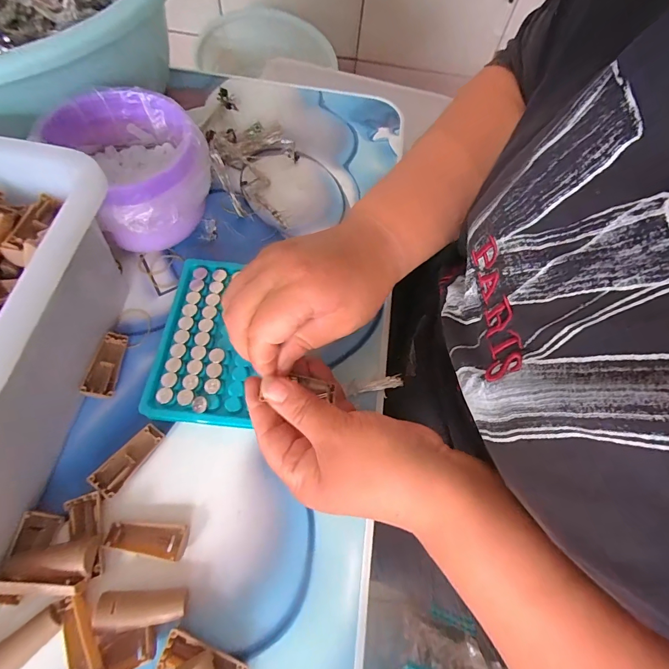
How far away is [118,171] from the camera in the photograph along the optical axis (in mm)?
309

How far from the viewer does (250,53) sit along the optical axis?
1009mm

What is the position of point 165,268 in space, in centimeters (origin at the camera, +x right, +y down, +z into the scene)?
(-15.0, -5.9, 34.0)

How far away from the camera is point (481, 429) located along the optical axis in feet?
0.685

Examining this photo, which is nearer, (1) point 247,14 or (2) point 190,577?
(2) point 190,577

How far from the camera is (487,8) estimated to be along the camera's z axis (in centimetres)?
97.3

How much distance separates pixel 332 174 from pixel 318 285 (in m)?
0.233

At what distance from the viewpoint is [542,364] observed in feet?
0.590

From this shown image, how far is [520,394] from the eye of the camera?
0.589ft

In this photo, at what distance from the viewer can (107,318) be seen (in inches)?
12.13

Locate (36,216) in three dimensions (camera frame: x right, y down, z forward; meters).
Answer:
(-0.188, -0.074, 0.243)

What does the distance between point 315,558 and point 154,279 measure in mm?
256

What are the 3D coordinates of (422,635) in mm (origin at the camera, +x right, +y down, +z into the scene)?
(139, 476, 608)

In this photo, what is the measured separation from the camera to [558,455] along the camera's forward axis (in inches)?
6.57

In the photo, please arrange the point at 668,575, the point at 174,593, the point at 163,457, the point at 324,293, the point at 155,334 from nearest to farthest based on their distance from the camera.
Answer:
1. the point at 668,575
2. the point at 324,293
3. the point at 174,593
4. the point at 163,457
5. the point at 155,334

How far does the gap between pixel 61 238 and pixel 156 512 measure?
0.181m

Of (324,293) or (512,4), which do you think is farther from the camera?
(512,4)

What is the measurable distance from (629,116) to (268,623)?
326 mm

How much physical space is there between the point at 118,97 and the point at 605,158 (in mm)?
339

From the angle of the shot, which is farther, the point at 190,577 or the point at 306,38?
the point at 306,38

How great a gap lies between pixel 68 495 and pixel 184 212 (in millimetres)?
220

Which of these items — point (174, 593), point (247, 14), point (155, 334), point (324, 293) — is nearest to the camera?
point (324, 293)

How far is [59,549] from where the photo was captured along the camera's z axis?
0.761 ft
